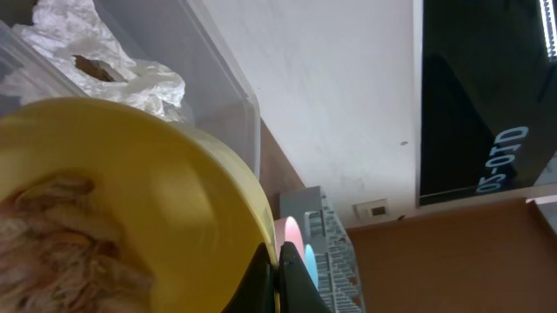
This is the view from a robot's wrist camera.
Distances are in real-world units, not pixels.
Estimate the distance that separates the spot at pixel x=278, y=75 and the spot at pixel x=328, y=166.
0.382 metres

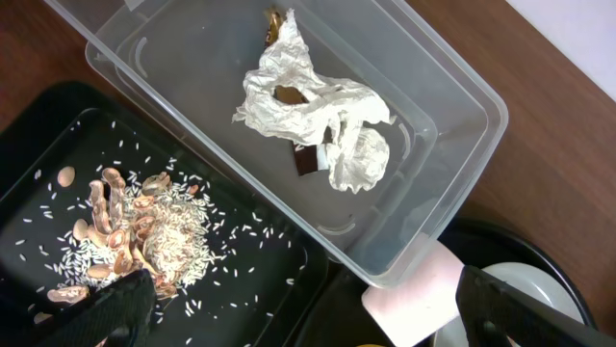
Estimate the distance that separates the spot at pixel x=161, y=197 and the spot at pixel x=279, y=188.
0.108 metres

